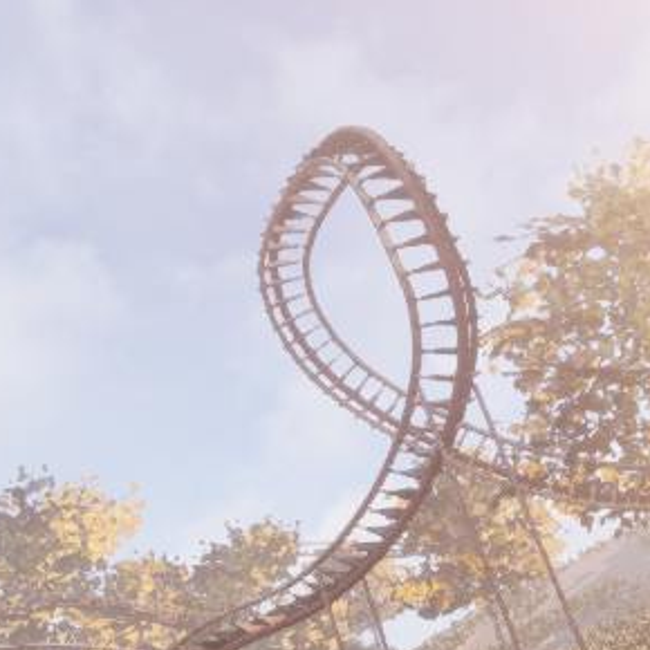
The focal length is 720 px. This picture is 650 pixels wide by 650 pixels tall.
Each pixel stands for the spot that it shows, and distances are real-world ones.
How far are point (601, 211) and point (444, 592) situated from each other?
29.7 metres

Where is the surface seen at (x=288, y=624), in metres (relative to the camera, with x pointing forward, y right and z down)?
(25.37, -1.28, 10.87)

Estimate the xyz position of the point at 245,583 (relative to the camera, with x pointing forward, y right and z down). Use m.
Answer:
(61.25, -6.52, 22.33)

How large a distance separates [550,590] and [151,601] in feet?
128

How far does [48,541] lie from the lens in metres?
70.9

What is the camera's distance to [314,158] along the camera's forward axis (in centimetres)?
2778

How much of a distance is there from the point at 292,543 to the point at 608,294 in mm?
44540

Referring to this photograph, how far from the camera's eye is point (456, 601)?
137 ft

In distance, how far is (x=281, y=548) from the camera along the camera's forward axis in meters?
64.1

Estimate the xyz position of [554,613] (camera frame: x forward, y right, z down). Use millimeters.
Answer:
(55823, 19500, 24561)

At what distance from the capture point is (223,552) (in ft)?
206

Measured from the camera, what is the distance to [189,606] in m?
60.2

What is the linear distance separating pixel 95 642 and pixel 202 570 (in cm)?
1711

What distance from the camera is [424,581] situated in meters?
42.4

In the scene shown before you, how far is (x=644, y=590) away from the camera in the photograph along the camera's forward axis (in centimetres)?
4427

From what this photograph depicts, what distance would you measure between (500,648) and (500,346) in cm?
2483

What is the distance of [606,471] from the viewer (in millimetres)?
25272
